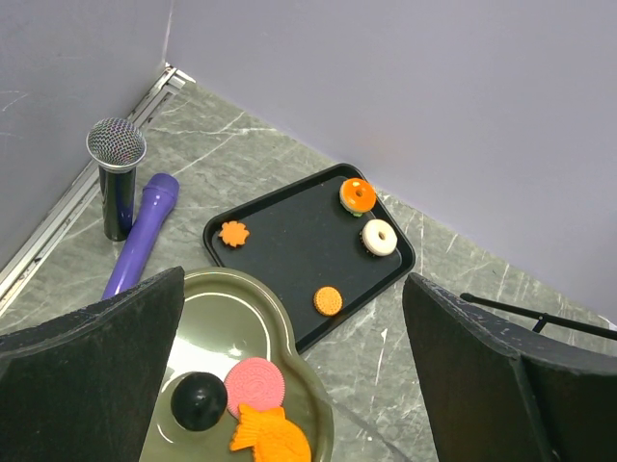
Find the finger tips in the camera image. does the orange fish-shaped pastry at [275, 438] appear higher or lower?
Lower.
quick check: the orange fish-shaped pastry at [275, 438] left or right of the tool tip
Left.
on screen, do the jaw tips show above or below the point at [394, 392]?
Above.
